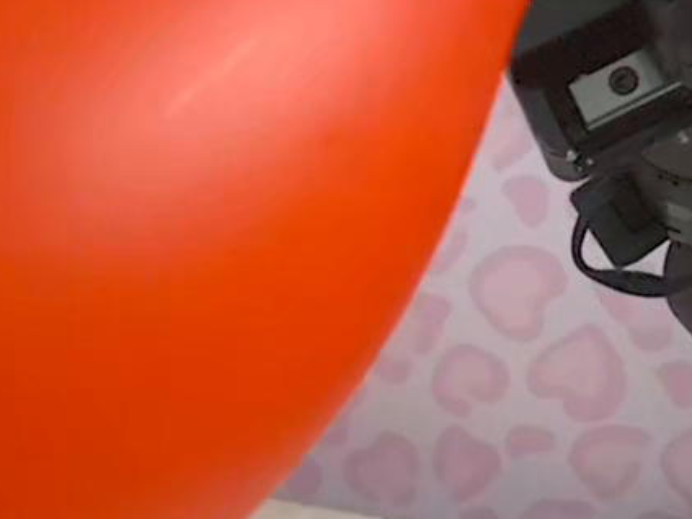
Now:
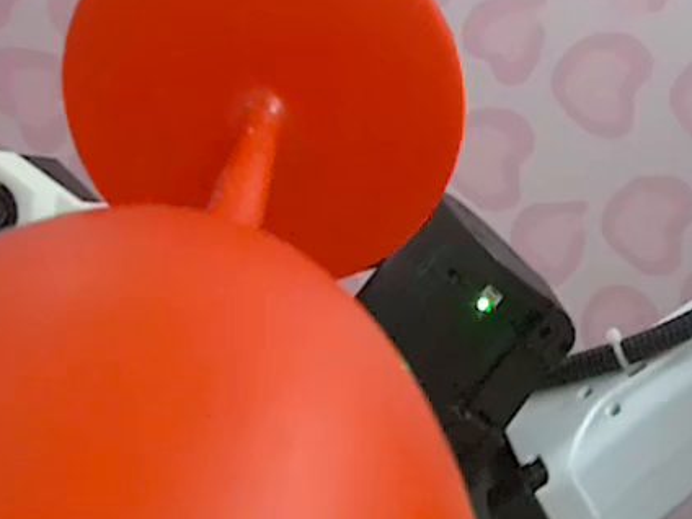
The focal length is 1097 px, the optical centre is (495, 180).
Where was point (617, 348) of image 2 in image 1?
moved
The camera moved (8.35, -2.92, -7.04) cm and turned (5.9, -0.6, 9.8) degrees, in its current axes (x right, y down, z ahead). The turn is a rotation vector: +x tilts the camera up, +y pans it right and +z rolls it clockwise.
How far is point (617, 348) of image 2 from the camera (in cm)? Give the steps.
In image 1: it moved, so can't triangulate
Estimated depth ≈ 43.3 cm
